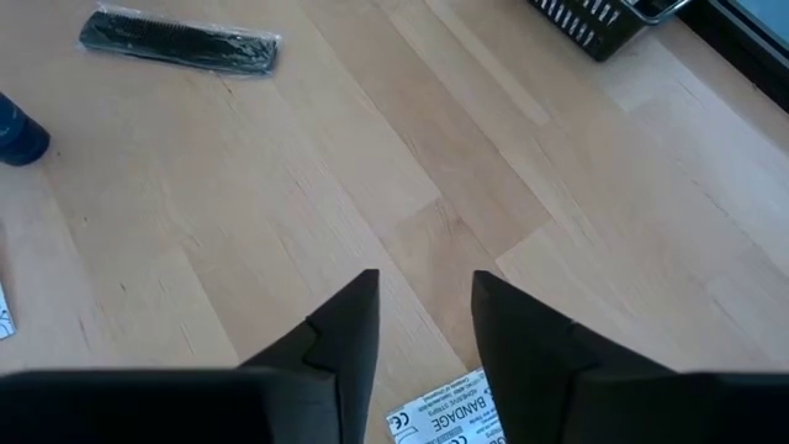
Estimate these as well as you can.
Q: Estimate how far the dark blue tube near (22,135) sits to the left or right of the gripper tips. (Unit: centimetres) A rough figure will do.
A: Should be 21cm to the left.
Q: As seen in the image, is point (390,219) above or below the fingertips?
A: Point (390,219) appears above the fingertips in the image.
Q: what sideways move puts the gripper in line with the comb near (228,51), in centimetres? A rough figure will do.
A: It's 12cm to the left.
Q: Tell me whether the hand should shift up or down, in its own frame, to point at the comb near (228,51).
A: It's up in the gripper's frame.
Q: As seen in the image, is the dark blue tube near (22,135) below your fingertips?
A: Nope.
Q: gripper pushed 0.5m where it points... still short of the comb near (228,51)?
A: Nope.
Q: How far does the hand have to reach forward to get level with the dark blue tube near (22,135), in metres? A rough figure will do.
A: Roughly 0.12m ahead of the tips.
